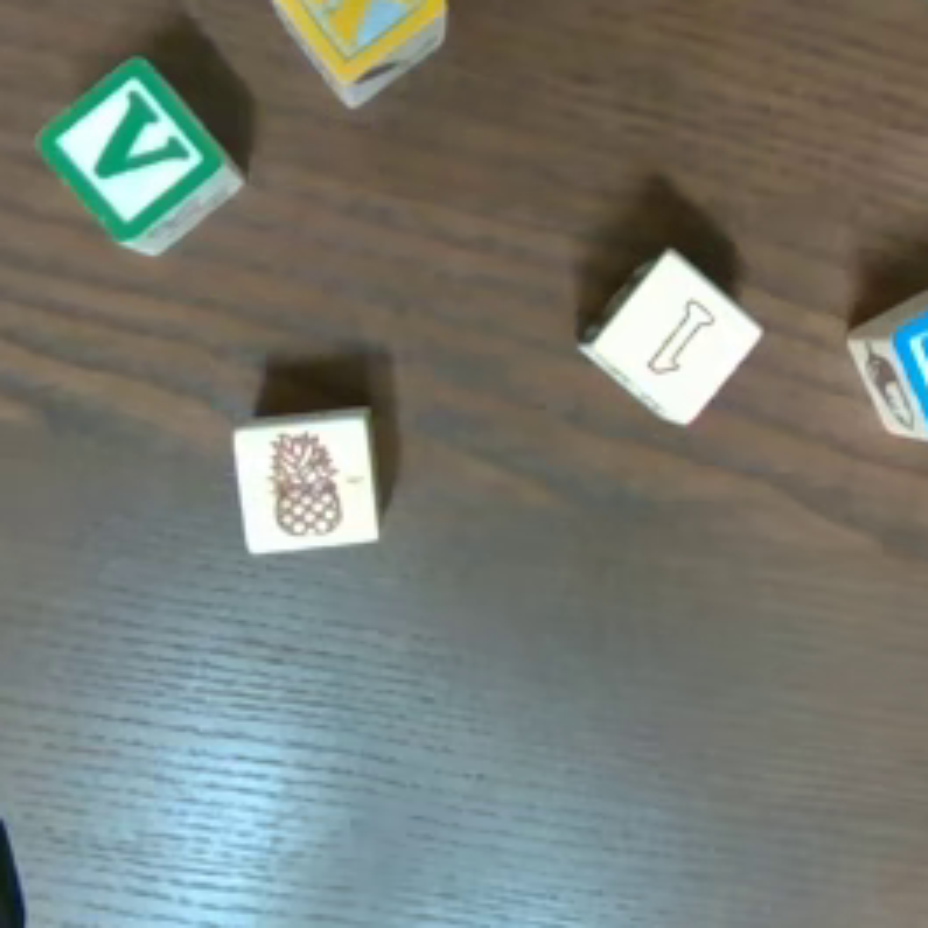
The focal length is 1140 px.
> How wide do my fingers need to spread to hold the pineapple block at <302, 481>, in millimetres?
about 33 mm
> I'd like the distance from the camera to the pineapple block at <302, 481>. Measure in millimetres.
about 261 mm
